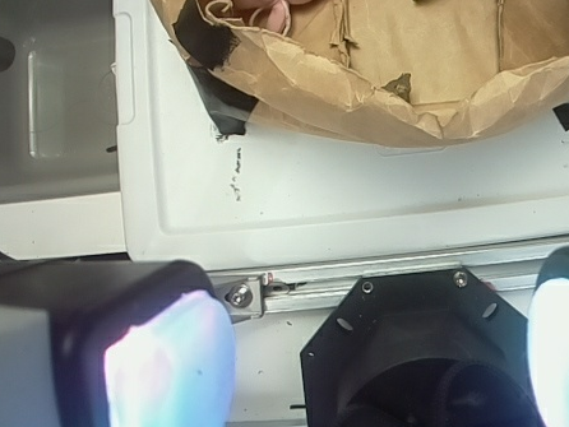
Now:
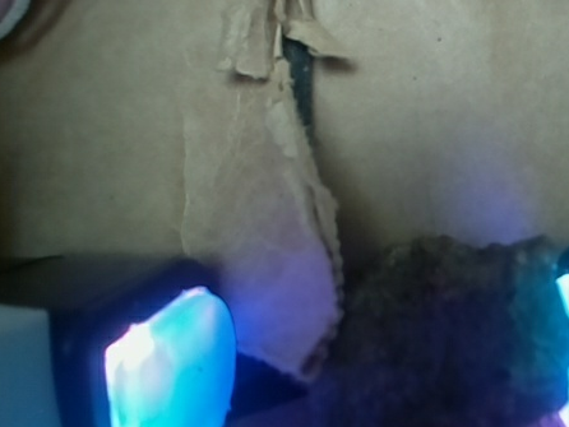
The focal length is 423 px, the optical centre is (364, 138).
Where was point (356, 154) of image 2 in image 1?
[361, 66]
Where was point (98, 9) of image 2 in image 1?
[299, 37]
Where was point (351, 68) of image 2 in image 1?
[359, 47]
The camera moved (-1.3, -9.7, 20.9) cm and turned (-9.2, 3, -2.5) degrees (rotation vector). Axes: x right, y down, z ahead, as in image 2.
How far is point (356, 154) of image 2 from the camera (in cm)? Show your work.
In image 1: (361, 66)
Lens distortion: small
With the camera's turn undone = (361, 66) rotated by (9.2, -3, 2.5) degrees = (343, -7)
Disparity in y = -7 - 154 = -161 px
Pixels from centre = -7 - 138 = -145 px
Depth = (focal length × move down - pixels from centre × move ahead) / disparity = (423 × (-9.7) - (-145) × 20.9) / (-161) = (-4103.1 - (-3030.5)) / (-161) = -1072.6 / (-161) = 6.7 cm
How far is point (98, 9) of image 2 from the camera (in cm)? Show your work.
In image 1: (299, 37)
Lens distortion: too large to triangulate
Estimated depth ≈ 6.5 cm
